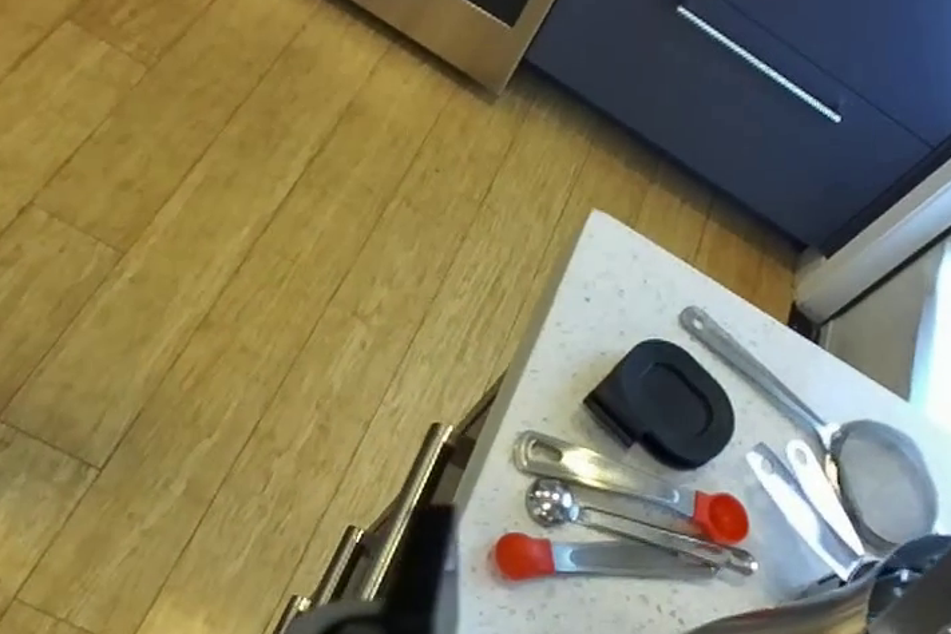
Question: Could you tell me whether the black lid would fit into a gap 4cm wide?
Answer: nope

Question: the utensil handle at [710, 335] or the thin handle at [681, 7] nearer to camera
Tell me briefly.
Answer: Looks like the utensil handle.

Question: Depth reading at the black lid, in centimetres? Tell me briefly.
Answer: Roughly 45.0cm from the viewpoint.

